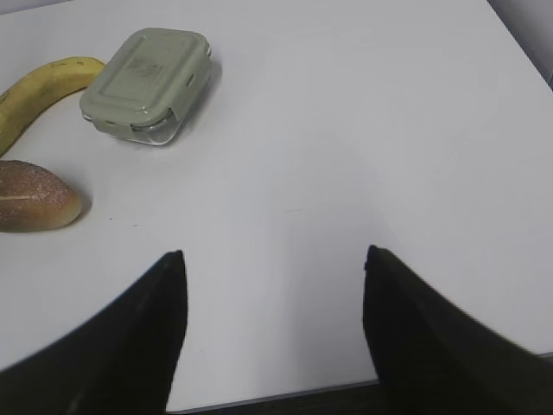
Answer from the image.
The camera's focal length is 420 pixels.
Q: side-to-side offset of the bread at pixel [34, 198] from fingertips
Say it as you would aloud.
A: twenty-one centimetres to the left
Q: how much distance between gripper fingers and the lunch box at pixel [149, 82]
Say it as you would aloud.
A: thirty-six centimetres
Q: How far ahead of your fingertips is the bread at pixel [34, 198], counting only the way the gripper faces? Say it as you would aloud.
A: twenty-five centimetres
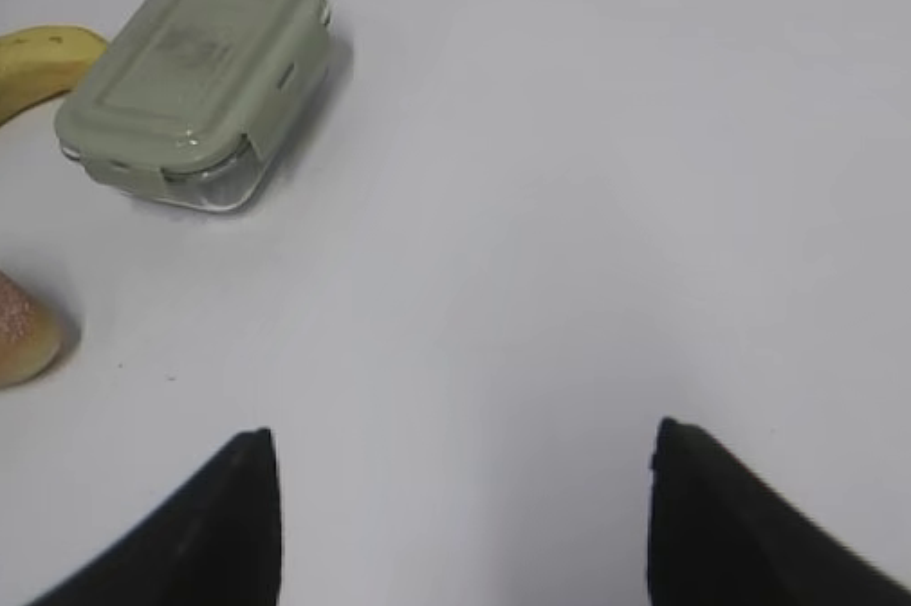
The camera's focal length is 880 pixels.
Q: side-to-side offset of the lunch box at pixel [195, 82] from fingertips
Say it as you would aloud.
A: twelve centimetres to the left
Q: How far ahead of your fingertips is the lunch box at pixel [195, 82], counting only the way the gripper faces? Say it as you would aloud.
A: thirty-four centimetres
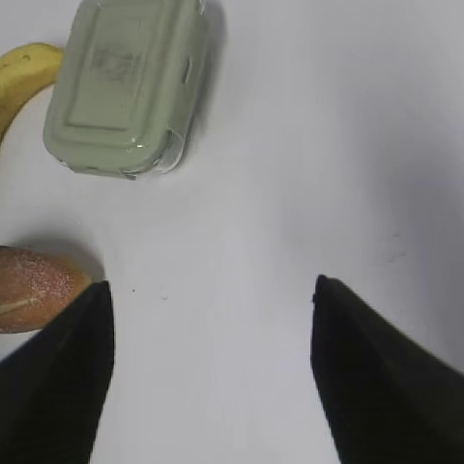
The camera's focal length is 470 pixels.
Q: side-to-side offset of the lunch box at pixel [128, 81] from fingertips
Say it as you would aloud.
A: five centimetres to the left
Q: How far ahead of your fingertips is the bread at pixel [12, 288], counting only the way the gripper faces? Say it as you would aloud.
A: seventeen centimetres
